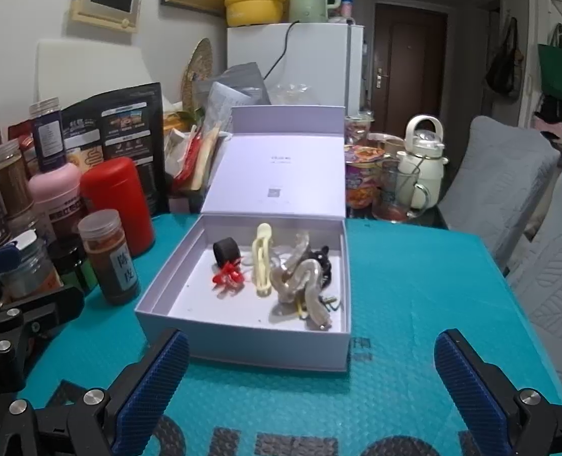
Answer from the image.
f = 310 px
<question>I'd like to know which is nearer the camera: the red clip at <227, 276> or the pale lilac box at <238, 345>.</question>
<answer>the pale lilac box</answer>
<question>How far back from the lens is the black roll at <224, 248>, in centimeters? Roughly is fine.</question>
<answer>about 42 centimeters</answer>
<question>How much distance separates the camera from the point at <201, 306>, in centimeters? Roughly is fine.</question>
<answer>about 38 centimeters</answer>
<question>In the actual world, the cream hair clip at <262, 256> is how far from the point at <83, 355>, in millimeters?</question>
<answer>about 272 millimeters</answer>
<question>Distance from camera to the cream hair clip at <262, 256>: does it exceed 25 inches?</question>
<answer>nope</answer>
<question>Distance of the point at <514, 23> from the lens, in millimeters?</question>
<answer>about 1345 millimeters</answer>
